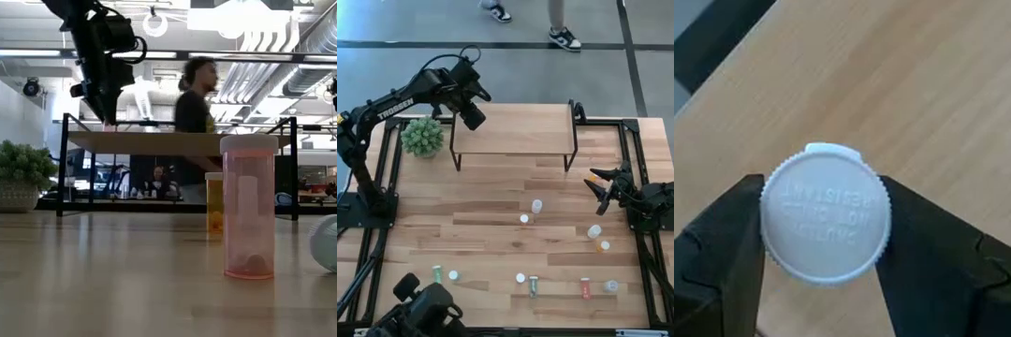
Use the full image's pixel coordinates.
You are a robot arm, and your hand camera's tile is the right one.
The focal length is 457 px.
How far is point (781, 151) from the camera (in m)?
0.153
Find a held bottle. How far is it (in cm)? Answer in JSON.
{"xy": [825, 212], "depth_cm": 9.0}
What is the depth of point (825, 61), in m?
0.154
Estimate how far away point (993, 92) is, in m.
0.145
